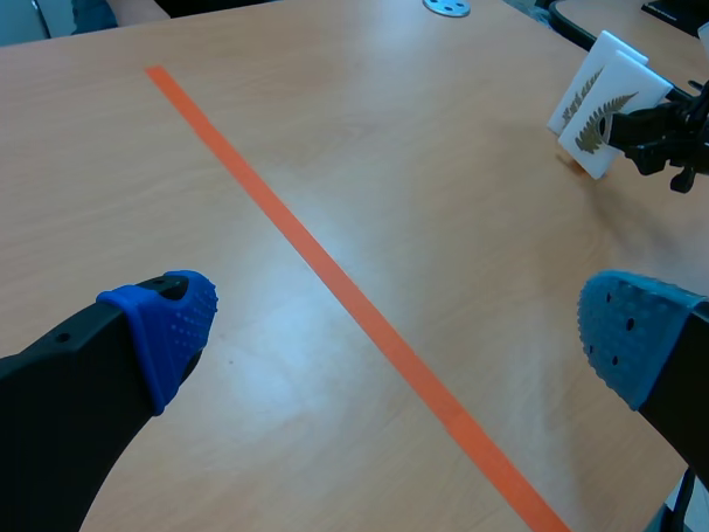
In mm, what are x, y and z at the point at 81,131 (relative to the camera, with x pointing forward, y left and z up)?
(411, 244, 120)

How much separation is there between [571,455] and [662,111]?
290 mm

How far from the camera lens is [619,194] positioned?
465 millimetres

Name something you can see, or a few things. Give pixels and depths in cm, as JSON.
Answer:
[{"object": "held leaf", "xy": [591, 122], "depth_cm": 44.9}]

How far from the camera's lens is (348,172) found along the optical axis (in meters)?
0.43

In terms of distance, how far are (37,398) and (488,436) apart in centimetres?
28.6

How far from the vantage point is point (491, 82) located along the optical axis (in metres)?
0.55

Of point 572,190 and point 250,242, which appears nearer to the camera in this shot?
point 250,242

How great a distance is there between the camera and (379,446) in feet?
0.94

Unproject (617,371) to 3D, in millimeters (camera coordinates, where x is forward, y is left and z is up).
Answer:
(95, -55, -22)

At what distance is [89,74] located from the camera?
1.502 feet

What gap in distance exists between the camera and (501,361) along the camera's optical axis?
333 mm

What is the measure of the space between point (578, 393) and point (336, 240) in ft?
0.71

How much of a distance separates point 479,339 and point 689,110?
0.824 ft

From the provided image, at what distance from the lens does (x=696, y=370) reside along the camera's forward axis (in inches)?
3.03

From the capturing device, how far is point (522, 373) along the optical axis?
33.0 cm

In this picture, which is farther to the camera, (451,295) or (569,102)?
(569,102)

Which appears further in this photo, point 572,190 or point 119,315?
point 572,190
